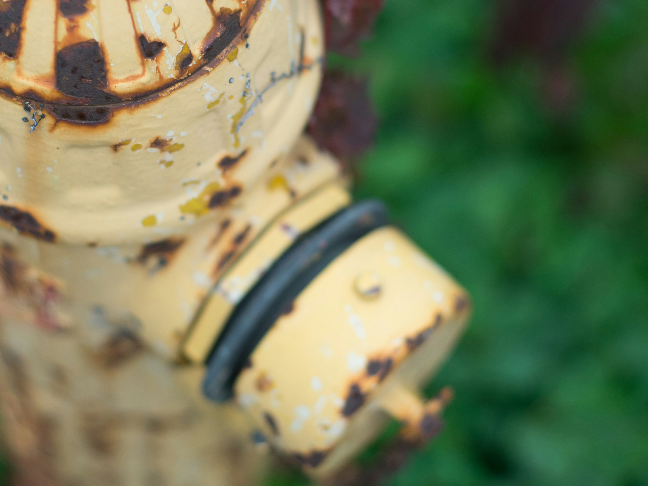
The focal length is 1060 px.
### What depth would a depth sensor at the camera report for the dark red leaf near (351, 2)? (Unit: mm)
roughly 618 millimeters

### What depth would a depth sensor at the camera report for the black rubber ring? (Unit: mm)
roughly 596 millimeters

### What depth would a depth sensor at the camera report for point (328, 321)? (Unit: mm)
roughly 590 millimeters

